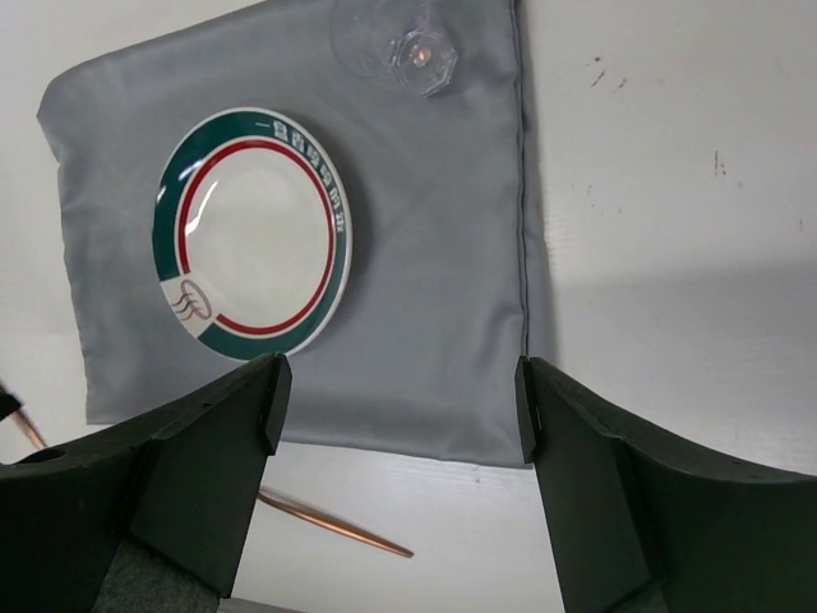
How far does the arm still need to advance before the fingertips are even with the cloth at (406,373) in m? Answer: 0.118 metres.
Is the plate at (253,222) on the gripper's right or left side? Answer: Left.
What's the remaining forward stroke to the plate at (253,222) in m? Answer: 0.232 metres.
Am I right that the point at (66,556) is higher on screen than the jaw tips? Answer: No.
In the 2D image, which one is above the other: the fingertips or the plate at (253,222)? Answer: The plate at (253,222).
